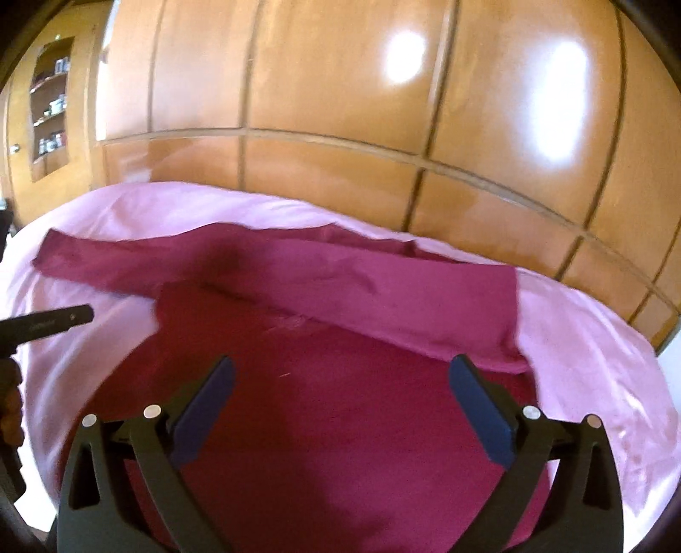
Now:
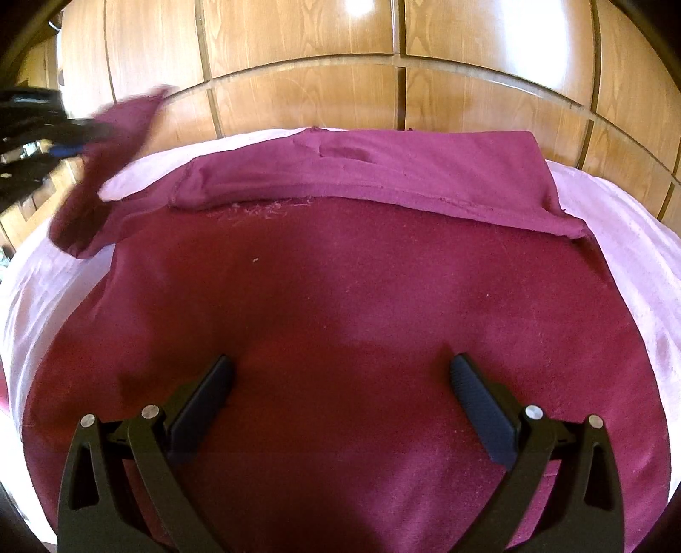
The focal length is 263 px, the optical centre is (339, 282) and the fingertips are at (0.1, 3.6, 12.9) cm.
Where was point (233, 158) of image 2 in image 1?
[261, 247]
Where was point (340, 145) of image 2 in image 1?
[352, 267]
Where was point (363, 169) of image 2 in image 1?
[365, 298]
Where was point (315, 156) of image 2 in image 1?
[330, 274]
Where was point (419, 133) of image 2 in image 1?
[418, 261]
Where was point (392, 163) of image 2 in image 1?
[389, 294]
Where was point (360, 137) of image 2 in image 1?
[370, 262]
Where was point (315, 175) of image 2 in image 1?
[327, 297]
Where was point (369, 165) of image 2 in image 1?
[371, 295]
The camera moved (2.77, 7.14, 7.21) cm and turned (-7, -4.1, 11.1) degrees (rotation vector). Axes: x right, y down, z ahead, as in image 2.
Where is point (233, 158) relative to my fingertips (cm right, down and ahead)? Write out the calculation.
In image 1: (261, 247)
Lens distortion: too large to triangulate
Depth: about 23.8 cm
Right of the camera: about -11.2 cm
Down from the camera: about -13.1 cm
Offset = (right, down, depth) - fingertips = (-11.2, -13.1, 23.8) - (0.1, 3.6, 12.9) = (-11.3, -16.7, 10.9) cm
Between the fingers? no
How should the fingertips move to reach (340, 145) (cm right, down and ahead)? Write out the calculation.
In image 1: (352, 267)
Lens distortion: too large to triangulate
Depth: about 23.0 cm
Right of the camera: about 0.1 cm
Down from the camera: about -13.3 cm
Offset = (right, down, depth) - fingertips = (0.1, -13.3, 23.0) - (0.1, 3.6, 12.9) = (0.0, -16.9, 10.1) cm
Between the fingers? no
